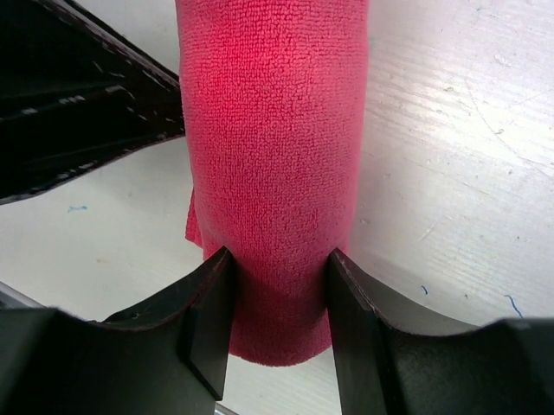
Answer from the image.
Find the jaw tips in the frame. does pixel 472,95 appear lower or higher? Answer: Pixel 472,95 is higher in the frame.
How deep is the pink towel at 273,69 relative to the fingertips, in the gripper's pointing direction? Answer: 1.9 centimeters ahead.
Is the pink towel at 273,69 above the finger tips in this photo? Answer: Yes.
